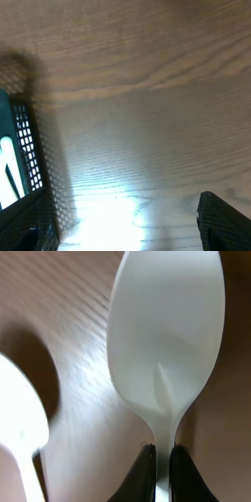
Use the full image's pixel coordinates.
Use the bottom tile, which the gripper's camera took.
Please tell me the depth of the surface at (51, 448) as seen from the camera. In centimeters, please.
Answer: 14.3 centimeters
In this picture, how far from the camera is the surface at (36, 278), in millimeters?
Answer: 98 millimeters
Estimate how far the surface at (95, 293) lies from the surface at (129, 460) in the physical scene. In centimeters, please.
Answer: 9.7 centimeters
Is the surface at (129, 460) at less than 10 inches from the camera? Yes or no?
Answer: Yes
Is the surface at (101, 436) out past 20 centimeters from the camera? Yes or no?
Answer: No
